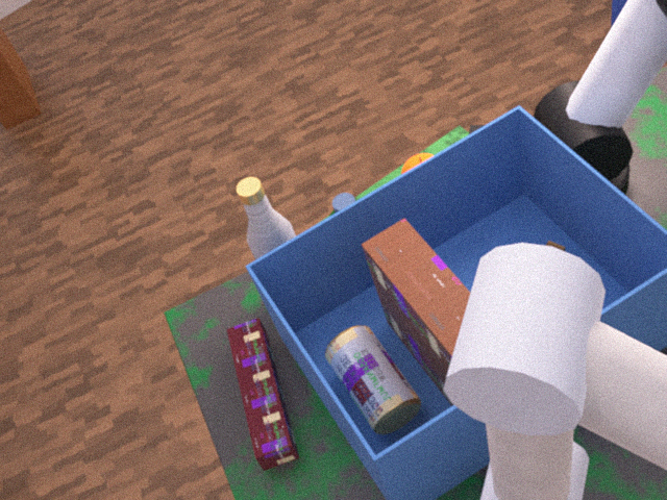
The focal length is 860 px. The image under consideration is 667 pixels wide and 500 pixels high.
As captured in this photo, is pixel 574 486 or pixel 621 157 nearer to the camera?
pixel 574 486

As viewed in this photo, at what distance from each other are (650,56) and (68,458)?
57.48 inches

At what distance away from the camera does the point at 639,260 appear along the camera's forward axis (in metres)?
1.017

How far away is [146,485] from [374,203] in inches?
40.08

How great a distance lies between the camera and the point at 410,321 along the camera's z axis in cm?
99.2

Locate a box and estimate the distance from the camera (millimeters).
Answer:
[262,395], 1073 millimeters

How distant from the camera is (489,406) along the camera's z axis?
58.8cm

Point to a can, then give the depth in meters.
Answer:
(372,379), 1.011 meters

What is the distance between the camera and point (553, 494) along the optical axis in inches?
29.17

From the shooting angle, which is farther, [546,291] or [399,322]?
[399,322]

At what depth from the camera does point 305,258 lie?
3.514 ft

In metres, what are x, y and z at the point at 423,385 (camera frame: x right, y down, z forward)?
(0.112, 0.169, 1.072)

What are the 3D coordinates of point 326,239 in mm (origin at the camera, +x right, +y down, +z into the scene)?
(-8, -14, 1067)

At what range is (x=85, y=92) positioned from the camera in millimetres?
2658

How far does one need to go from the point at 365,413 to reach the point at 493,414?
432mm

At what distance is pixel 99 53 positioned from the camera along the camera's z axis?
2764 millimetres

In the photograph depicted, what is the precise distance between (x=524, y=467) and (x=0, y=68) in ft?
7.264

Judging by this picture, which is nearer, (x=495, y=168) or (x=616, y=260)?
(x=616, y=260)

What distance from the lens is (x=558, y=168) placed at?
3.540 feet
